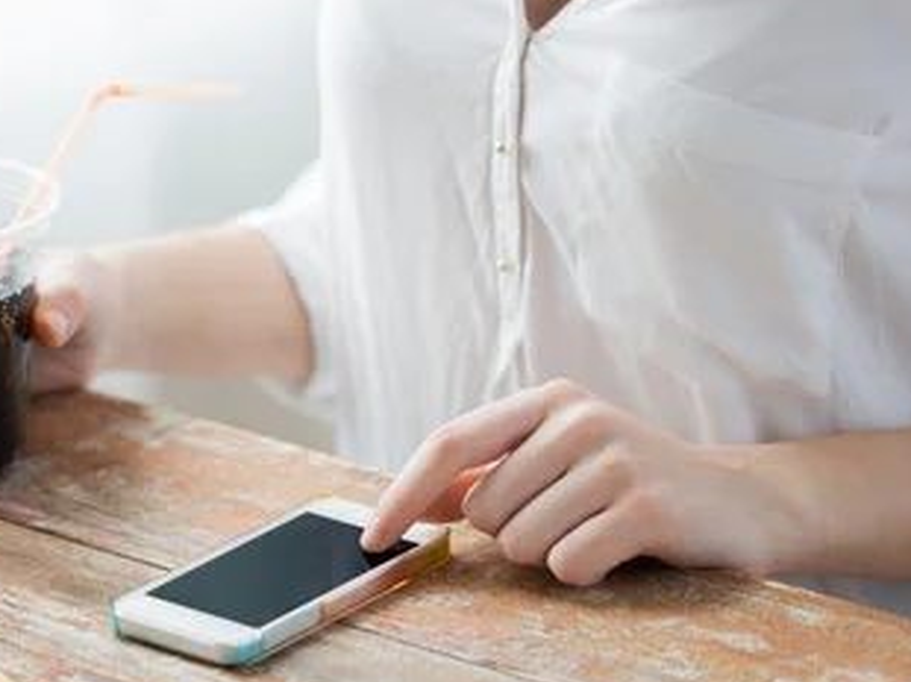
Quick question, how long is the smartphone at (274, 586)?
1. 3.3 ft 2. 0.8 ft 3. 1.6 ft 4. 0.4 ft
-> 4
